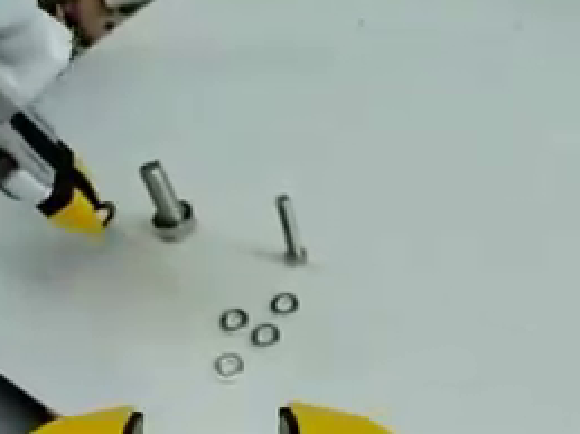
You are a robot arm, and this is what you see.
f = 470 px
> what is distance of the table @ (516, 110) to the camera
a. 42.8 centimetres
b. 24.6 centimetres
a.
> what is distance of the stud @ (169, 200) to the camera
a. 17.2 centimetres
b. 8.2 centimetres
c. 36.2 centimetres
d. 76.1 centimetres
c.
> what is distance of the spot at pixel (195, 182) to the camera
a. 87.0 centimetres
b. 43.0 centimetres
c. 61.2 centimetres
b.
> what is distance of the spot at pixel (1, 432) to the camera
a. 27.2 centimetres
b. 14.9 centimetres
a.
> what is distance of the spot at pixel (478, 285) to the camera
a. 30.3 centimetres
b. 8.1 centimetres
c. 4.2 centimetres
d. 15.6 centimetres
a.
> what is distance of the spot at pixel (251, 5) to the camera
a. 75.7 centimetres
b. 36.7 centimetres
a.
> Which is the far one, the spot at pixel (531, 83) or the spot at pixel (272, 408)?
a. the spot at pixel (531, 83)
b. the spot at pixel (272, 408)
a.
